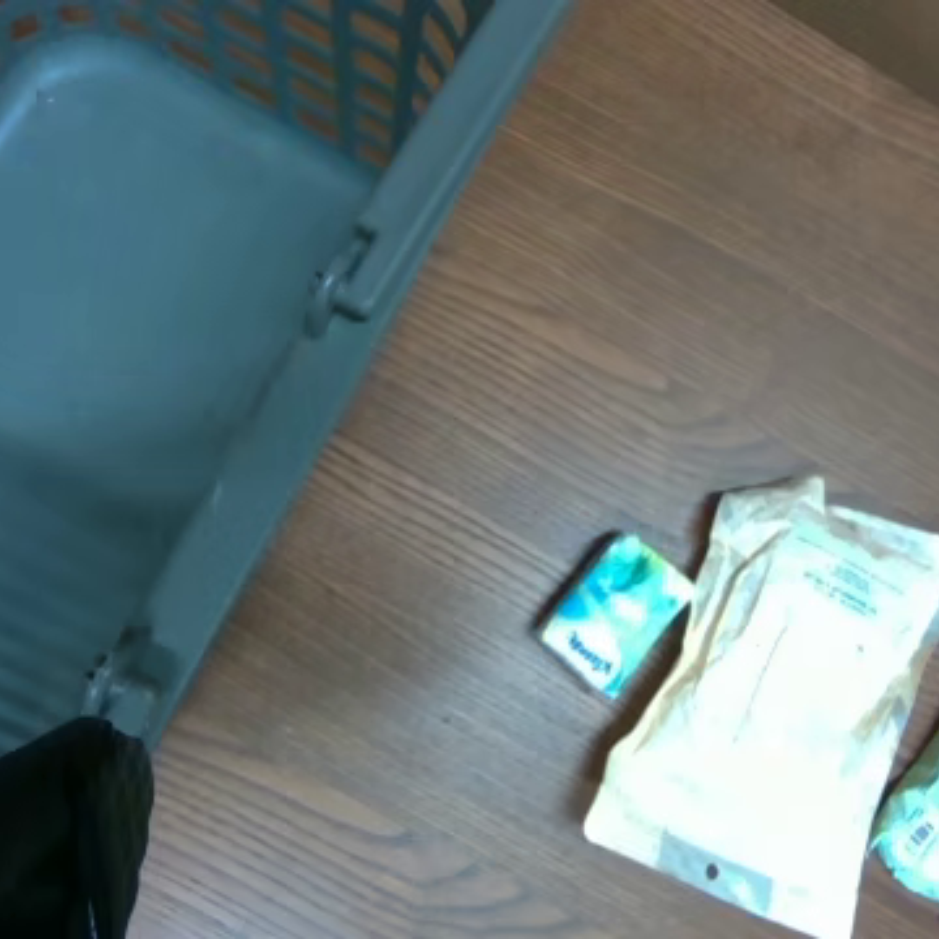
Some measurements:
<question>Is the beige pouch positioned less than 21 centimeters from the arm's fingertips? (Y/N)</question>
<answer>N</answer>
<question>Do we move right or left to line up with the small teal packet? Answer in a sentence.</question>
<answer>The small teal packet lies to the gripper's right.</answer>
<question>Is the small teal packet still farther away than 44 centimeters along the line the tool tip is pointing? (Y/N)</question>
<answer>N</answer>
